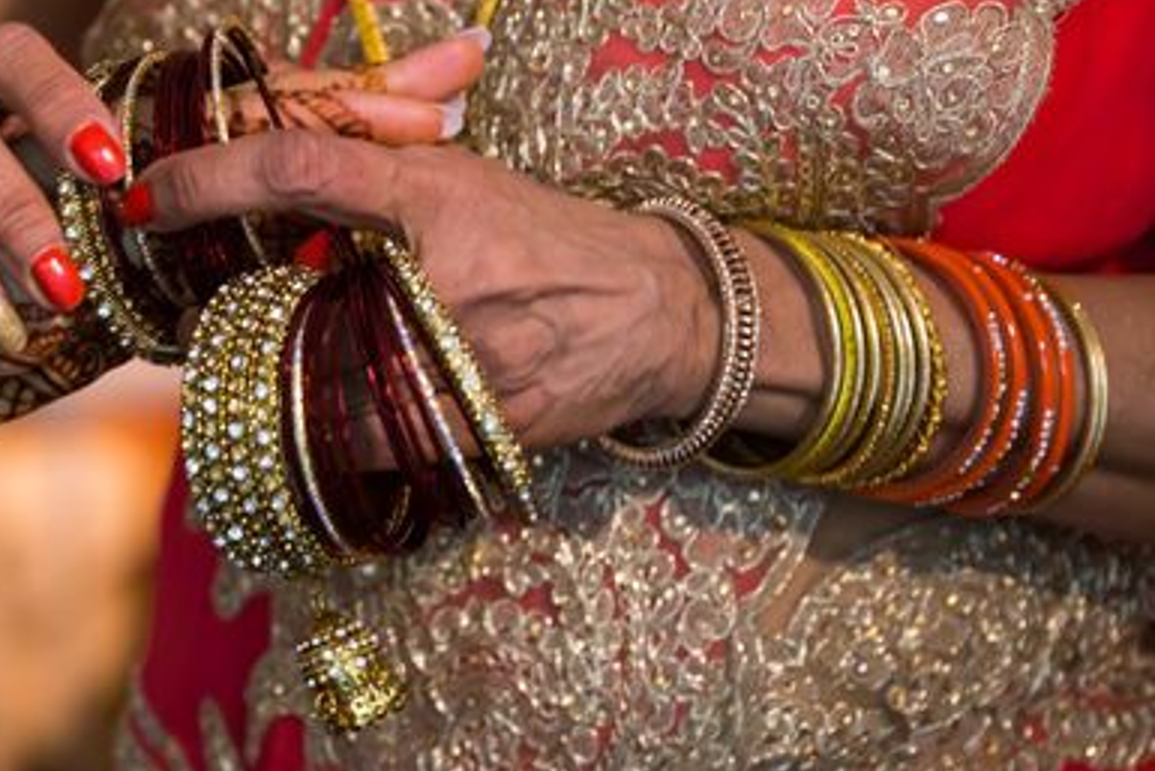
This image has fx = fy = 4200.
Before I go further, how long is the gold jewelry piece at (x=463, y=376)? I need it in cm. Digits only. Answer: 7.3
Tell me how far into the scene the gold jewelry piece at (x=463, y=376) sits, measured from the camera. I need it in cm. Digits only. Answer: 98.9
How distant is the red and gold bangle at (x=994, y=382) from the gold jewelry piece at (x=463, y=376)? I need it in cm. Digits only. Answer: 14.2
